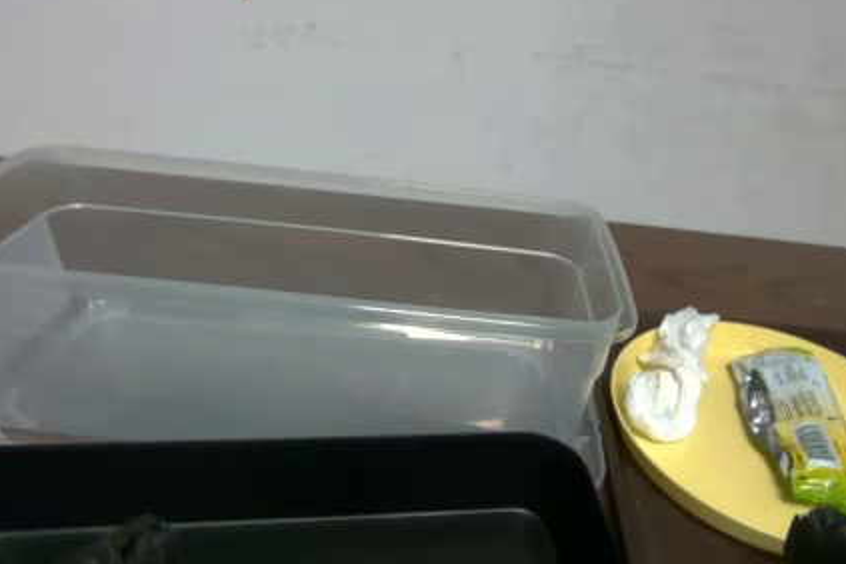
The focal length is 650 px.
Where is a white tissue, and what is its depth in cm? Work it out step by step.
Position in the image: (665, 389)
Endpoints: (643, 366), (705, 382)
Size in the image = √((705 - 643)² + (382 - 366)²) = 64 px
Actual size ≈ 3.6 cm
Depth = focal length · actual size / size in the image = 650 · 3.6 / 64 = 36.6 cm
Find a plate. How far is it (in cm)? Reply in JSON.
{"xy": [709, 469], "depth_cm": 34.5}
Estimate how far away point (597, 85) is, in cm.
55.1
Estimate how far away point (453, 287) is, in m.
0.408
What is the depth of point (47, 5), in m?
0.533
